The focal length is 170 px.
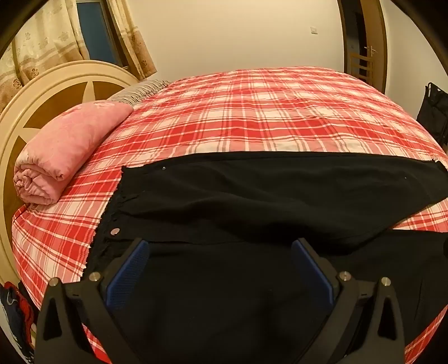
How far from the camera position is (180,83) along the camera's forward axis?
1.04 metres

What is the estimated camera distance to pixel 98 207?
0.30m

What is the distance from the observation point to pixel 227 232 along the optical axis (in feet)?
0.66

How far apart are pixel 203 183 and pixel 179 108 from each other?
45.3cm

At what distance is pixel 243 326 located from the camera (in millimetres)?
131

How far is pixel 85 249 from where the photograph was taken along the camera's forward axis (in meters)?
0.23

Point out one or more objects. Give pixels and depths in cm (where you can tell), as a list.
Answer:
- rolled pink quilt (68,151)
- striped pillow (140,90): 89.4 cm
- red plaid bed (252,112): 45.6 cm
- cream headboard (36,98)
- silver button (115,231): 22.5 cm

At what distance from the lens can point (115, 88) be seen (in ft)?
3.42

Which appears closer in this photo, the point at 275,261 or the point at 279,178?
the point at 275,261

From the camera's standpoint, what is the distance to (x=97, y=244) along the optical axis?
0.726 ft

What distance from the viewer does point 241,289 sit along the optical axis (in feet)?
0.51

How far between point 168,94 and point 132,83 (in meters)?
0.81

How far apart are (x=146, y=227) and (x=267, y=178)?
0.20 meters

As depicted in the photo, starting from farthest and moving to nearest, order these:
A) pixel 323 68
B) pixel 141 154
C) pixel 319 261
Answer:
pixel 323 68 > pixel 141 154 > pixel 319 261

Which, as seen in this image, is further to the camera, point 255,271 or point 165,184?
point 165,184

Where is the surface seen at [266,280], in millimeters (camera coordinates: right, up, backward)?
(49, -93, -156)

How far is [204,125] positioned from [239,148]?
15.7 centimetres

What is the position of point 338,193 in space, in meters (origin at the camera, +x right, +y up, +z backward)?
(0.187, -0.003, -0.222)
